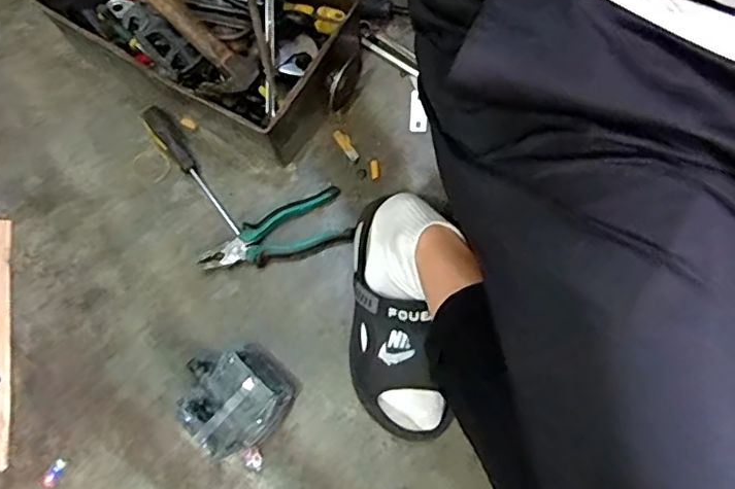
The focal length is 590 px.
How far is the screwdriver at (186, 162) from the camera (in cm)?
76.0
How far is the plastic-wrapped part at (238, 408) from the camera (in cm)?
66.5
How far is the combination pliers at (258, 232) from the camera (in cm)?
73.6
